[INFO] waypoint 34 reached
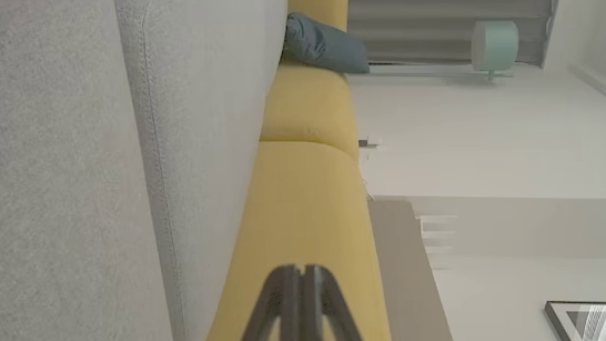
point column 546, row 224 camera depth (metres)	2.16
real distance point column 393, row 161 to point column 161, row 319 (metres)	2.01
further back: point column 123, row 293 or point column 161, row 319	point column 161, row 319
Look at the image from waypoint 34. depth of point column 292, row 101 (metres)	2.06
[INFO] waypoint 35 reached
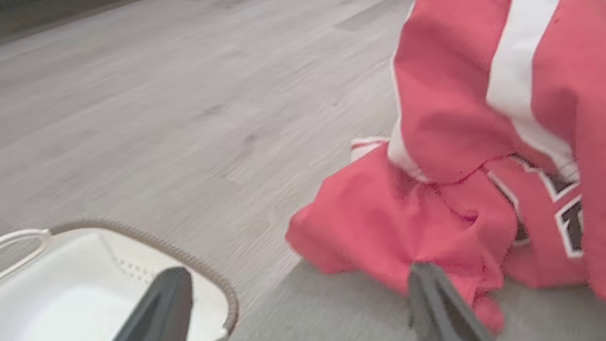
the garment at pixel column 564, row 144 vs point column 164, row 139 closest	garment at pixel column 564, row 144
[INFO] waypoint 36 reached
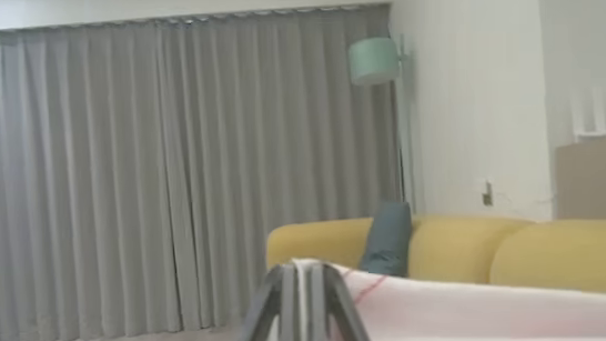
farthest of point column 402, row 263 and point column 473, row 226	point column 402, row 263
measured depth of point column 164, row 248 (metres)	3.59
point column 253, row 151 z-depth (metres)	3.69
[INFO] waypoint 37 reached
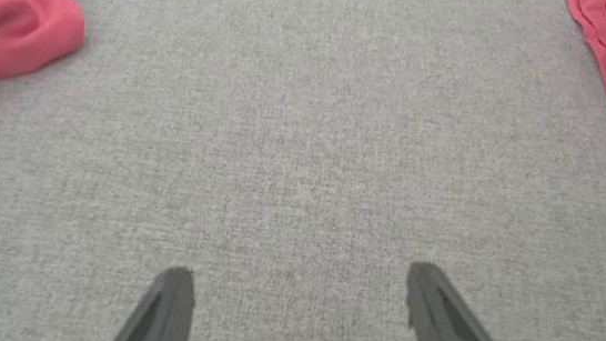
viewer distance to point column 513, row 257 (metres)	0.17
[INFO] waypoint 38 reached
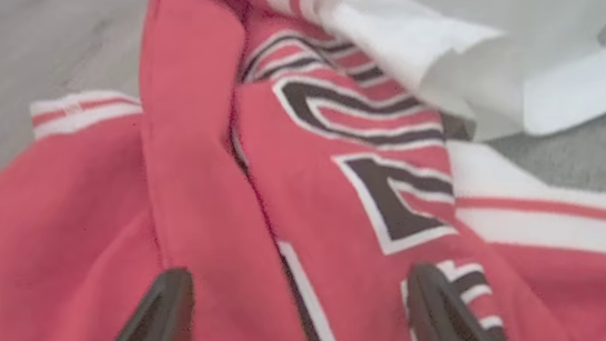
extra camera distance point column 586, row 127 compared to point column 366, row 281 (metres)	0.08
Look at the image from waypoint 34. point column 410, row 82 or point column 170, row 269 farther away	point column 410, row 82
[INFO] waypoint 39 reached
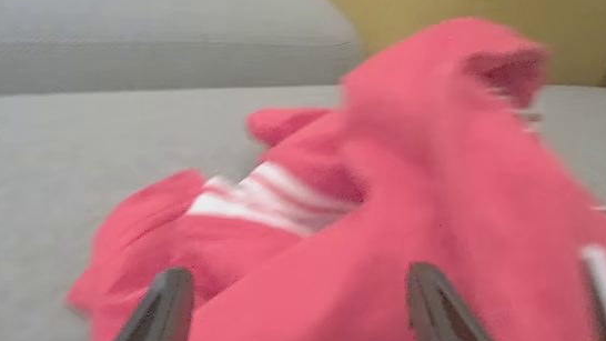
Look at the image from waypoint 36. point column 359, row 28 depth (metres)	3.81
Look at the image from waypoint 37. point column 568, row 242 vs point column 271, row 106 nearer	point column 568, row 242
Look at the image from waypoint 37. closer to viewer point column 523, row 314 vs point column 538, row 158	point column 523, row 314
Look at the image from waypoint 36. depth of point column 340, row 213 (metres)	3.70
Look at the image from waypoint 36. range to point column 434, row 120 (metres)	2.97
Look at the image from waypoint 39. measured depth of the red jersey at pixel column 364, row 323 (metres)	0.13
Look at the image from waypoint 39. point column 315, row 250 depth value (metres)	0.14
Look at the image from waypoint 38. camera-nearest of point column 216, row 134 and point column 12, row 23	point column 216, row 134
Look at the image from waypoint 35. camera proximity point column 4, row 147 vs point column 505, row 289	point column 505, row 289
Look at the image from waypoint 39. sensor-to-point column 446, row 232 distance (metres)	0.13
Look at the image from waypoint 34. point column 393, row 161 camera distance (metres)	2.40
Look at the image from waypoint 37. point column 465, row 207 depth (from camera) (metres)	0.18
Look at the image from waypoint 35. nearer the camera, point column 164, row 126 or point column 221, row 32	point column 164, row 126
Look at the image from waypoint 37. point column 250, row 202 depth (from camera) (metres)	0.17
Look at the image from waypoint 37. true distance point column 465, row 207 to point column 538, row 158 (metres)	0.04
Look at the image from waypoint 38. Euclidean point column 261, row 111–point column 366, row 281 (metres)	0.05
